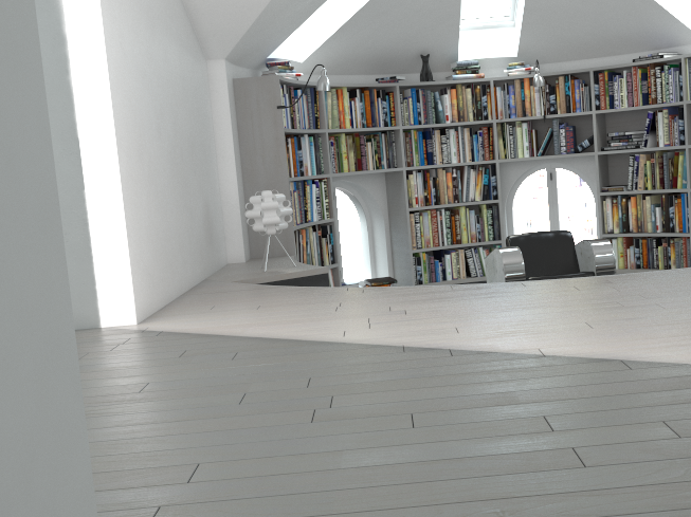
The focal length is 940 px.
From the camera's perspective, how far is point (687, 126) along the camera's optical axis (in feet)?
25.9

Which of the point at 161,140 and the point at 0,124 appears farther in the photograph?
the point at 161,140

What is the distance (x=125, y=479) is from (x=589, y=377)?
4.17ft

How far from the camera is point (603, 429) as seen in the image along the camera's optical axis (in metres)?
2.10

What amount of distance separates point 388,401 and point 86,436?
115 centimetres

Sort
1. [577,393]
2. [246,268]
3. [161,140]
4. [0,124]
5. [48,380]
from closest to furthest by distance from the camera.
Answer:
[0,124] < [48,380] < [577,393] < [161,140] < [246,268]

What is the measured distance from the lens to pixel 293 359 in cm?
324

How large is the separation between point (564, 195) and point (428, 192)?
25427mm

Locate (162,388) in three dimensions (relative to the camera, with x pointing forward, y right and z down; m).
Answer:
(2.99, -0.57, 0.41)

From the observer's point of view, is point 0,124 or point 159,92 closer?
point 0,124

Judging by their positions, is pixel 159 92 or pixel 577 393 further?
pixel 159 92

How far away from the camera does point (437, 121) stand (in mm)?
8900

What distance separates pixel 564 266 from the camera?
23.0ft

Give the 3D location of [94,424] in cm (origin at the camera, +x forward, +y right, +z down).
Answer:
(262, -68, 45)

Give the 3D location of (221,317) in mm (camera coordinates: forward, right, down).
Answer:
(4357, -564, 272)

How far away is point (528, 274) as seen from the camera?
22.9 feet

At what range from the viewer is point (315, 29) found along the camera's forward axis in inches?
316

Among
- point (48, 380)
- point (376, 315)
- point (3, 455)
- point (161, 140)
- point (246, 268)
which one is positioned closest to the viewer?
point (3, 455)

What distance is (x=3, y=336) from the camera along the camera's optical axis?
125 cm

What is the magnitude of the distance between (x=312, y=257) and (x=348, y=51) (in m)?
1.92

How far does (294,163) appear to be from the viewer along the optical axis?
24.9 feet

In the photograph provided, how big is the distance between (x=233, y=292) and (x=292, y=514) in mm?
3528

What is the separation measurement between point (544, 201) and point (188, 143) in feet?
93.1
